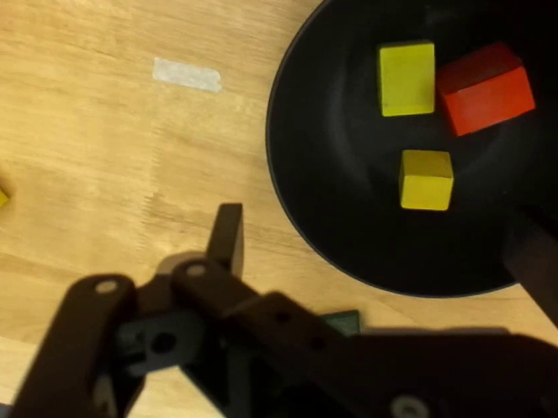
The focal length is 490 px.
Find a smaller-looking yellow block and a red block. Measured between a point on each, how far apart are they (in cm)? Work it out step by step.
Smaller-looking yellow block: pixel (427, 179), depth: about 27.4 cm
Red block: pixel (483, 82), depth: about 24.3 cm
Offset across the image: about 5.2 cm
Depth offset = 27.4 - 24.3 = 3.1 cm
Distance = sqrt(offset across the image^2 + depth offset^2) = sqrt(5.2^2 + 3.1^2) = 6.1 cm
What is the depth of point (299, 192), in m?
0.258
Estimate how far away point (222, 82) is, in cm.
28.9
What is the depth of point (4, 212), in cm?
33.4
